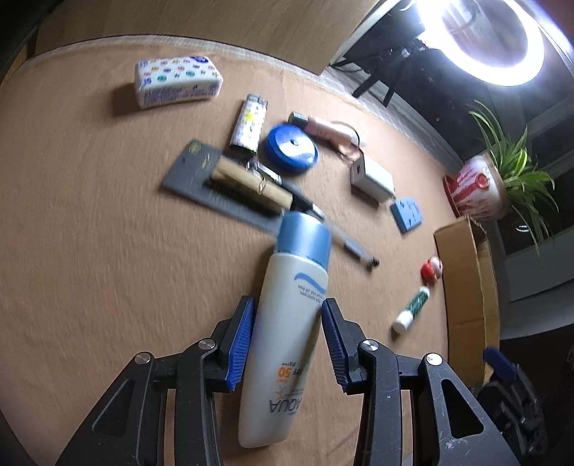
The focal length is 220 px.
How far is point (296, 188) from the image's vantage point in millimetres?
168

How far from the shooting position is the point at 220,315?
121 mm

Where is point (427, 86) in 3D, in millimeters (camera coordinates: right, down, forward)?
(410, -465, 427)

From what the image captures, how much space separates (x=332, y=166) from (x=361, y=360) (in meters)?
0.188

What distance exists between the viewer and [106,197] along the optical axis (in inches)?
4.05

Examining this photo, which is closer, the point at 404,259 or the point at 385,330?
the point at 385,330

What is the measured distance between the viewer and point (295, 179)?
0.183 m

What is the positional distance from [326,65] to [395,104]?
1.048ft

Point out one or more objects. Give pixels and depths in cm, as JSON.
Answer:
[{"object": "sunscreen bottle", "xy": [287, 322], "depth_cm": 10.6}]

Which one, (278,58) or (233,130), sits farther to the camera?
(278,58)

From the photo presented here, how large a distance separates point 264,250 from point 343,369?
9.5 cm

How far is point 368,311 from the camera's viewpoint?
0.583 ft

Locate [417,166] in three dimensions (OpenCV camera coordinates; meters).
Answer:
(0.255, -0.155, 0.363)

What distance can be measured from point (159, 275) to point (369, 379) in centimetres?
11.6

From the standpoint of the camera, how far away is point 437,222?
0.322m

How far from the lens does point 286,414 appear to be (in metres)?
0.091

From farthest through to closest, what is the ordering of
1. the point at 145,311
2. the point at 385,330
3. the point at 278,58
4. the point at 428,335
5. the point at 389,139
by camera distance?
the point at 389,139 → the point at 278,58 → the point at 428,335 → the point at 385,330 → the point at 145,311

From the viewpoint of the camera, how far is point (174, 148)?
0.448 feet
